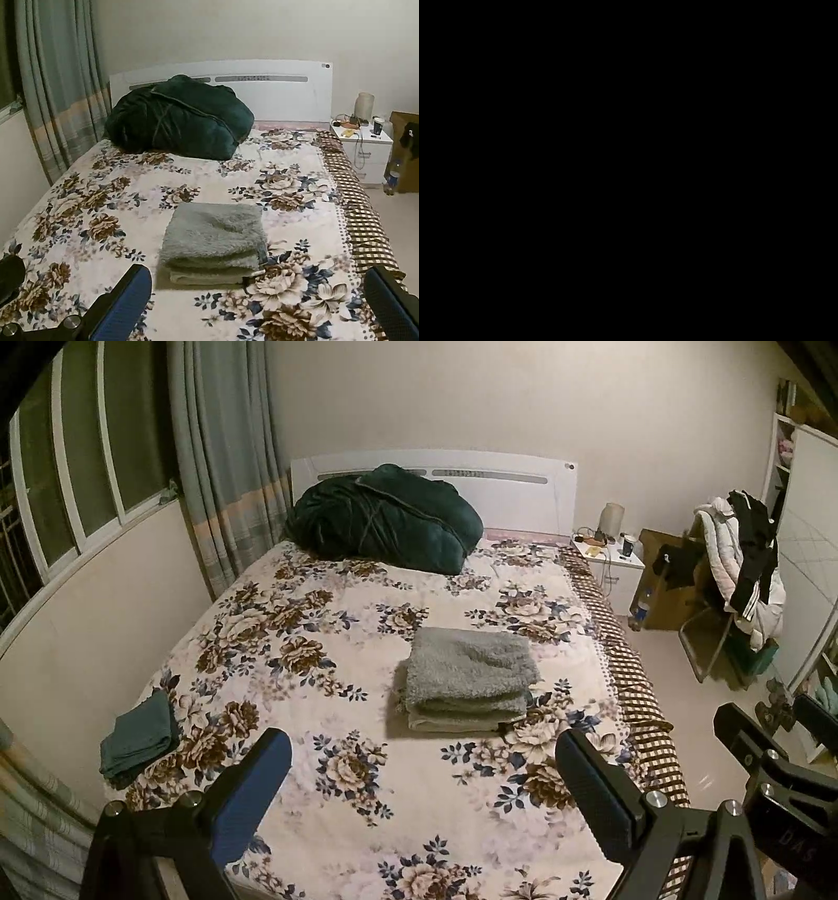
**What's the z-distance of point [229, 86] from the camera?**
1.83 m

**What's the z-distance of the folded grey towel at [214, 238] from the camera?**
0.74 m

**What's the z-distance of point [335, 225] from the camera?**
0.88 m

